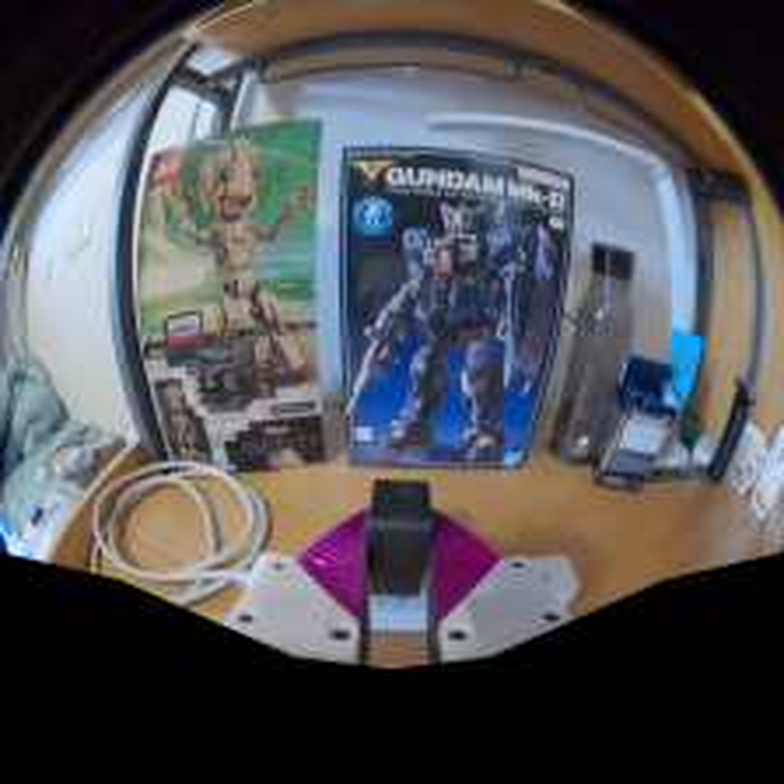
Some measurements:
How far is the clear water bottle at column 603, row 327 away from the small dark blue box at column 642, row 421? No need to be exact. 11 cm
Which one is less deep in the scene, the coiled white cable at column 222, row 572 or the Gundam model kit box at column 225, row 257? the coiled white cable
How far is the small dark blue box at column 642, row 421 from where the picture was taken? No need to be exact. 23 cm
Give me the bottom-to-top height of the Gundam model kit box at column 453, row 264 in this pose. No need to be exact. 29 cm
